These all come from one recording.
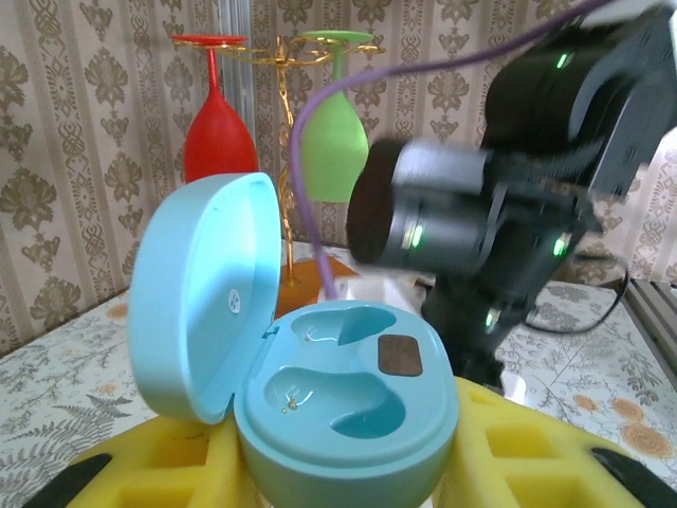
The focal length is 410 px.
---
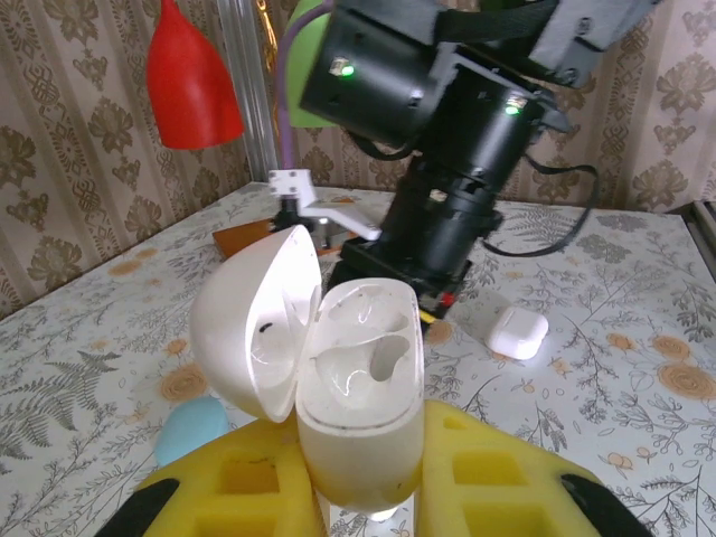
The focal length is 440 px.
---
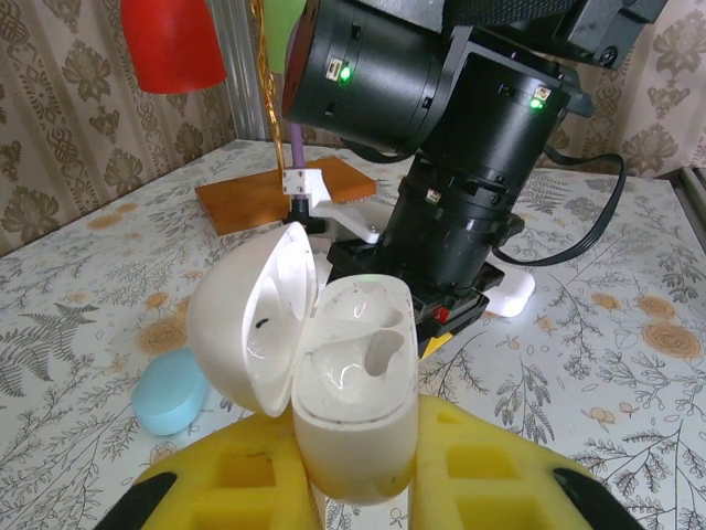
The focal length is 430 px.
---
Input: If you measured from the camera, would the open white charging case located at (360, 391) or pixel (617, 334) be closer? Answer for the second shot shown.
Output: The open white charging case located at (360, 391) sits closer.
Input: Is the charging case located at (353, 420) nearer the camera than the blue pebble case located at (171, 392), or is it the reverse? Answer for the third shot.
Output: The charging case is nearer.
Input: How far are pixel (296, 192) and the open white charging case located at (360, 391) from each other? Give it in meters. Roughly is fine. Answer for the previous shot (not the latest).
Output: About 0.21 meters apart.
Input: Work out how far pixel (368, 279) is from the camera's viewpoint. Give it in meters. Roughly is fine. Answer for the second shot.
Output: Roughly 0.10 meters.
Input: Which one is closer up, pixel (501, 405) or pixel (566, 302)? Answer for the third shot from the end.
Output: Pixel (501, 405) is closer to the camera.
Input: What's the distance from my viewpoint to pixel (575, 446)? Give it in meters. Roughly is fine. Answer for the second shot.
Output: Roughly 0.29 meters from the viewpoint.
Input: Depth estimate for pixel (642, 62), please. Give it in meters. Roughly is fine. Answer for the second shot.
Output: Estimated at 0.57 meters.
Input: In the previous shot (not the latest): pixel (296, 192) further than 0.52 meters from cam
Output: nope
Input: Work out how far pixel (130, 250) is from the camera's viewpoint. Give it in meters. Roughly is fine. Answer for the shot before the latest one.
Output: 0.61 meters from the camera.
